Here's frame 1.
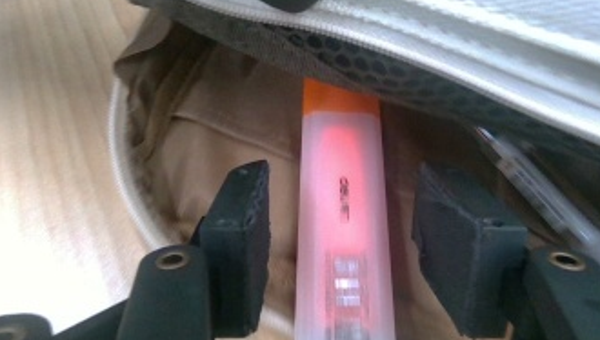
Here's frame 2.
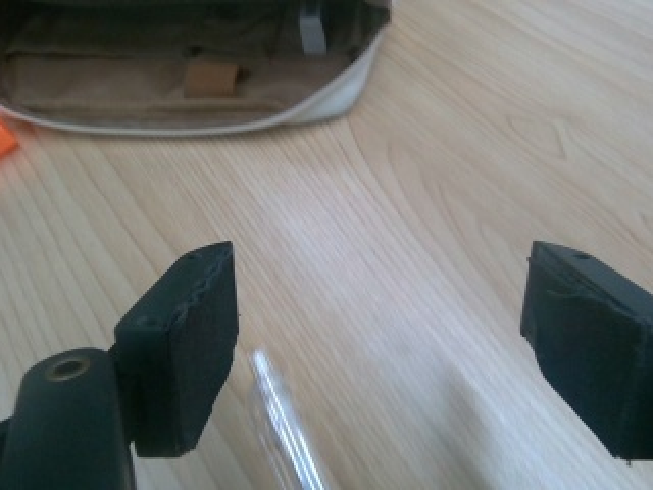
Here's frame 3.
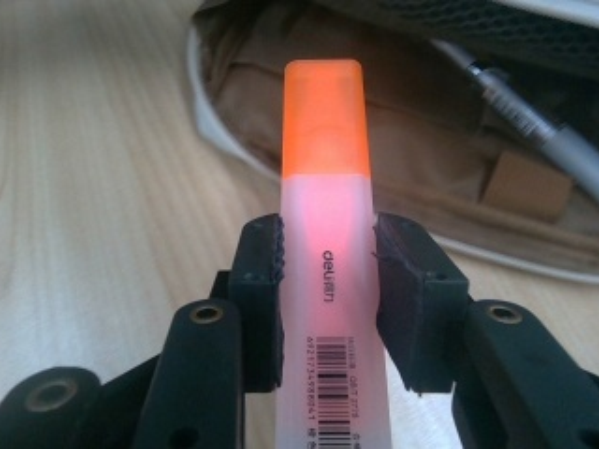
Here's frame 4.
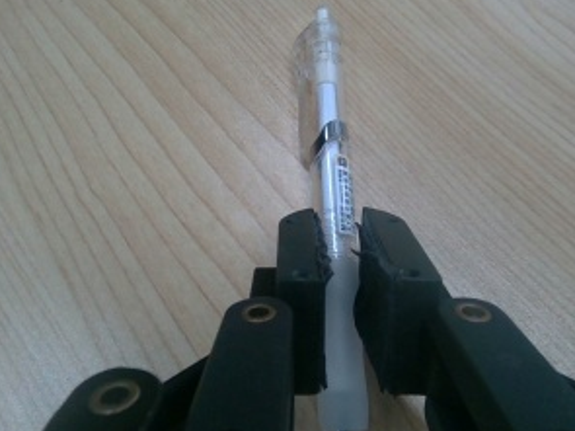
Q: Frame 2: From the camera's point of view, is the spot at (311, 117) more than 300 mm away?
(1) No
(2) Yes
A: 1
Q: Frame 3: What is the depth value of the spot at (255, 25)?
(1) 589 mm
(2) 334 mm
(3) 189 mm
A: 3
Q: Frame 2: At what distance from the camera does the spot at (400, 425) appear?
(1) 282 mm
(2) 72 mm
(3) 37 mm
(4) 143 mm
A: 4
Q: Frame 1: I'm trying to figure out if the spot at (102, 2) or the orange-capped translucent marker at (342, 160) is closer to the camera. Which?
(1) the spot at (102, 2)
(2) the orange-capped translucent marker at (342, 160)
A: 2
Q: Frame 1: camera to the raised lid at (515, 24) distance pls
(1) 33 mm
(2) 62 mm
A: 2
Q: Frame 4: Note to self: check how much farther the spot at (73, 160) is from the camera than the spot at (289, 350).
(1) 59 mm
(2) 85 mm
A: 2
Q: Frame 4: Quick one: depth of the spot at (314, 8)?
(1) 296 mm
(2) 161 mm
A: 2
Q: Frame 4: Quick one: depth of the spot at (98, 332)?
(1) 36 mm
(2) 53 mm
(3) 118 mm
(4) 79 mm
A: 3
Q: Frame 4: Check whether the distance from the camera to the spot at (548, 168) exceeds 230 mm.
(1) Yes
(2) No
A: 2
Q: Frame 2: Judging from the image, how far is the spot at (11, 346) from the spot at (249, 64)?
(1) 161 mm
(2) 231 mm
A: 1
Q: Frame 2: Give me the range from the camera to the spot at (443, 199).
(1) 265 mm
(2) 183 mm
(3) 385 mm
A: 2
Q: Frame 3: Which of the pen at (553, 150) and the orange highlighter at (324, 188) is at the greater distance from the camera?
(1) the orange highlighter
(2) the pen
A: 2
